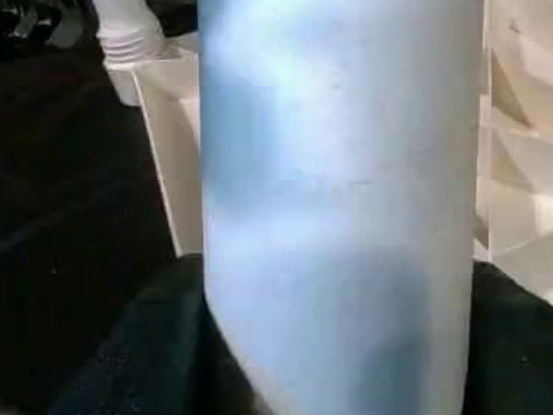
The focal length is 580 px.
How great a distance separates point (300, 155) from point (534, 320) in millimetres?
39

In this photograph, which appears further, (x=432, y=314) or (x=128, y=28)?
(x=128, y=28)

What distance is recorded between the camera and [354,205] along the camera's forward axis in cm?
7.1

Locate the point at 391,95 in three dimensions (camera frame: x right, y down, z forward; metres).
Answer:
(0.014, -0.013, 0.070)

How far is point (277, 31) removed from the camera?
0.071 meters

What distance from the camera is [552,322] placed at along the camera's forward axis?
0.254ft

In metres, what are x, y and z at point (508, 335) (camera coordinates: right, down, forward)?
(0.031, 0.017, 0.077)

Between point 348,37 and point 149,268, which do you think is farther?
point 149,268

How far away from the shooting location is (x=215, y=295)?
81mm

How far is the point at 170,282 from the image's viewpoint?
0.289ft

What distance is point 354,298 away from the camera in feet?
0.236

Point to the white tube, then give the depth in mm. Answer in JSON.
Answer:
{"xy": [335, 139], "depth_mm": 71}

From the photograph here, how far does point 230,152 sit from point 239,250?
13 millimetres

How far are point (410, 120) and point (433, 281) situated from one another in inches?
0.82

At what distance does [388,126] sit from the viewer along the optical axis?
7.0 centimetres

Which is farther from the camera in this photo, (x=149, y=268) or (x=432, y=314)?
(x=149, y=268)

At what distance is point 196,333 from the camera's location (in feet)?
0.262

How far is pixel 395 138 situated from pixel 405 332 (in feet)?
0.081
